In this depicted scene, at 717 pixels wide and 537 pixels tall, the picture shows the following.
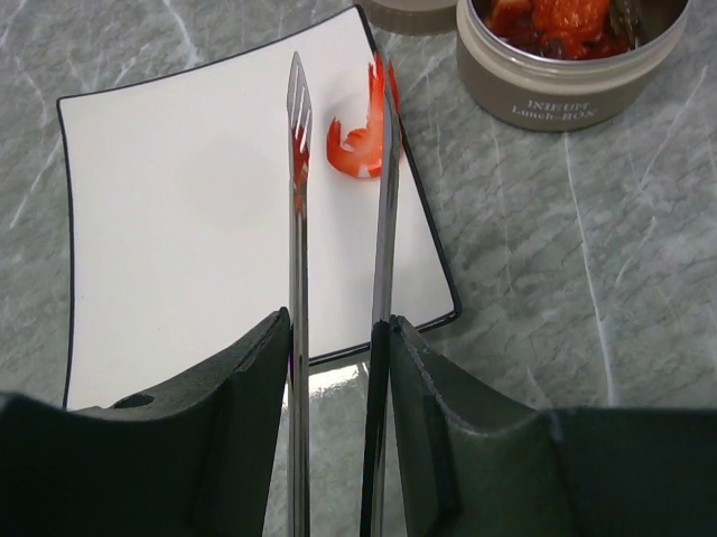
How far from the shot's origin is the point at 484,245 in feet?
0.803

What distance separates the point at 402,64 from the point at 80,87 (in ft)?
0.808

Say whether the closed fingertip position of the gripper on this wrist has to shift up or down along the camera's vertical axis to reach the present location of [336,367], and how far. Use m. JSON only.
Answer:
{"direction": "down", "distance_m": 0.034}

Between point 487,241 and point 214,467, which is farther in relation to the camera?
point 487,241

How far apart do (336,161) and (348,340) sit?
0.349 ft

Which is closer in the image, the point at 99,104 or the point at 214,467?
the point at 214,467

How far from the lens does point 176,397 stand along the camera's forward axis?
0.077m

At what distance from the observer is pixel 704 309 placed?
0.712 ft

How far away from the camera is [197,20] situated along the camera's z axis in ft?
1.099

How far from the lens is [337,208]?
0.825ft

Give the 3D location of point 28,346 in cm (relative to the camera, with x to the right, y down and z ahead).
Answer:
(-20.5, 4.7, 27.0)

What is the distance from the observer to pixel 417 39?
29.6cm

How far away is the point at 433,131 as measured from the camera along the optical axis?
27.2 cm

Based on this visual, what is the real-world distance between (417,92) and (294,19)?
0.116 meters

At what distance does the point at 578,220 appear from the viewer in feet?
0.790

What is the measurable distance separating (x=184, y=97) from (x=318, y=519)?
26.8 centimetres

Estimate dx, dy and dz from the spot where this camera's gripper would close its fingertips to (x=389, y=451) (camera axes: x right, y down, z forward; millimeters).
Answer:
(22, 73, 69)

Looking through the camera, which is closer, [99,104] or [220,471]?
[220,471]

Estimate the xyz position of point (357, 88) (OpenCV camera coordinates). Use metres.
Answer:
(0.001, -0.113, 0.270)

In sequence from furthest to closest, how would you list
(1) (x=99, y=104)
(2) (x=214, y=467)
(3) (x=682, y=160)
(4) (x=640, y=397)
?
(1) (x=99, y=104) → (3) (x=682, y=160) → (4) (x=640, y=397) → (2) (x=214, y=467)

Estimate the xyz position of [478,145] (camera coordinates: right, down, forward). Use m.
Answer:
(0.074, -0.076, 0.264)

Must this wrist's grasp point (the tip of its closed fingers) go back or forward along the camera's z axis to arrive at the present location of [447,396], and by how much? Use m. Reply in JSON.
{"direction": "back", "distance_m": 0.069}

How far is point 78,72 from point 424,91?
0.269m

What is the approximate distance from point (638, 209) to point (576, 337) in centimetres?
8.1

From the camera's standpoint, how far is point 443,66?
0.286m

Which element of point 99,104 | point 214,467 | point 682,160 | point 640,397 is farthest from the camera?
point 99,104

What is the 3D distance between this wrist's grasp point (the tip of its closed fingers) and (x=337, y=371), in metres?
0.094
